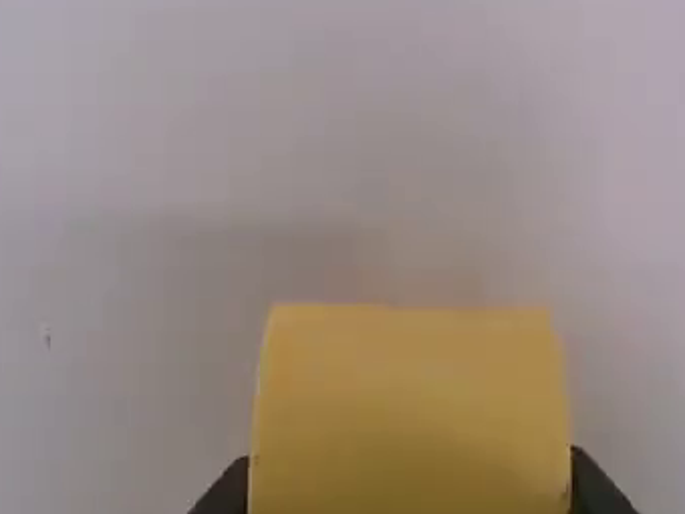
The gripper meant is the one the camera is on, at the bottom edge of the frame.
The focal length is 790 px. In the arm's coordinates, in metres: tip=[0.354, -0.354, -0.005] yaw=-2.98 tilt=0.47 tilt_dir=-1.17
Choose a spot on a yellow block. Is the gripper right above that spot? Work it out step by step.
Yellow block: pixel (409, 414)
Where the gripper would land: (410, 494)
Error right in the picture ≈ 0.002 m
Error up in the picture ≈ 0.014 m
Picture right, in the arm's axes = (cos(yaw), sin(yaw)) = (cos(-2.98), sin(-2.98)) = (-0.987, -0.161)
Picture up, in the arm's axes = (-sin(yaw), cos(yaw)) = (0.161, -0.987)
Move = error right × picture right + error up × picture up = 0.002 × (-0.987, -0.161) + 0.014 × (0.161, -0.987) = (0.000, -0.014) m
New position = tip + move = (0.354, -0.354) + (0.000, -0.014) = (0.354, -0.368) m
Distance to move = √(0.000² + (-0.014)²) = 0.014 m
Lined up (within 0.02 m)? 0.014 < 0.02, so yes
